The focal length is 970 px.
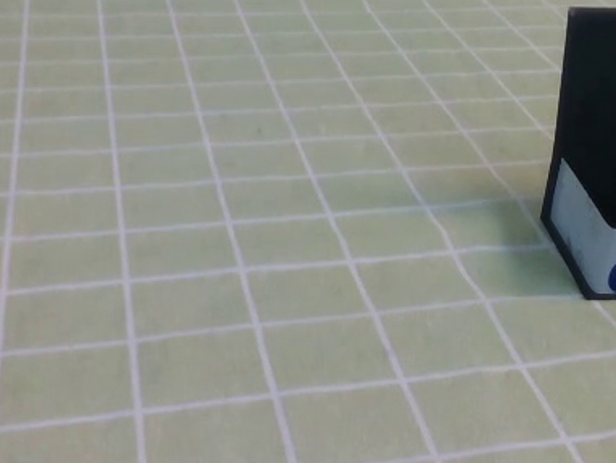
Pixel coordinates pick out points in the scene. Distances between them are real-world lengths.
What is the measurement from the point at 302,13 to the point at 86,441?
42.7 cm

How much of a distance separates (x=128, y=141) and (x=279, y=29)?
0.621 ft

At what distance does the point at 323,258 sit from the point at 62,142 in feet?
0.56

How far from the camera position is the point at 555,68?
2.053ft

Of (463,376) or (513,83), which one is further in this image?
(513,83)

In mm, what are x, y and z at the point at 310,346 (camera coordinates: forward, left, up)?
(379, -1, -45)

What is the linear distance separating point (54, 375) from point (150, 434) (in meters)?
0.05

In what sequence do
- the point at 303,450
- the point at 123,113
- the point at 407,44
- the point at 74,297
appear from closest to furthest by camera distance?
the point at 303,450
the point at 74,297
the point at 123,113
the point at 407,44

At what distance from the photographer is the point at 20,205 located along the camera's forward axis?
0.46m

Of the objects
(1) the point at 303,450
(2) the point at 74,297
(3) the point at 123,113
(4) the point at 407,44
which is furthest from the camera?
(4) the point at 407,44

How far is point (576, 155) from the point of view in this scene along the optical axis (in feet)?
1.42

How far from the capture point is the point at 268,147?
20.46 inches

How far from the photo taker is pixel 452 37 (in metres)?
0.67

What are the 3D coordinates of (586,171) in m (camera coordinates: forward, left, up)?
(0.434, -0.125, 0.027)

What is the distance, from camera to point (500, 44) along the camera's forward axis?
66.1 centimetres

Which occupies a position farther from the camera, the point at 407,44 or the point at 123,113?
the point at 407,44

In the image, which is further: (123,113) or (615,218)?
(123,113)

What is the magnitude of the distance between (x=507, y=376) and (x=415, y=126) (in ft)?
0.70

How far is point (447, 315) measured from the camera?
1.304ft

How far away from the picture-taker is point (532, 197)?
0.48 metres

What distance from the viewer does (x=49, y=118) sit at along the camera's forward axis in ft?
1.76

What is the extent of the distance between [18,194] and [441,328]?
21.4 cm

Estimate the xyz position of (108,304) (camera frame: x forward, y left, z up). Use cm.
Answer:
(40.2, 8.1, -3.0)
